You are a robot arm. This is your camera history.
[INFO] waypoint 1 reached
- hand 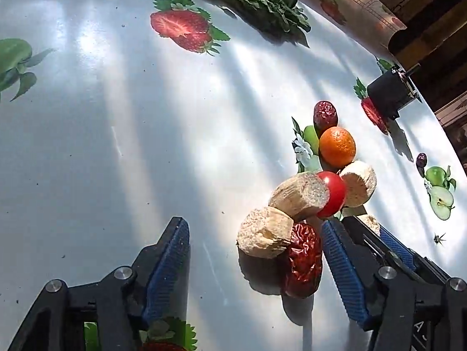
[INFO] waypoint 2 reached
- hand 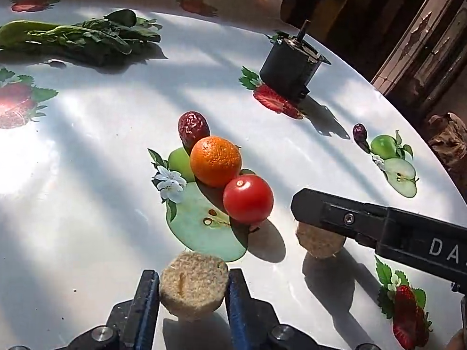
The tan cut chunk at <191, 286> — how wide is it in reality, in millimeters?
25 millimetres
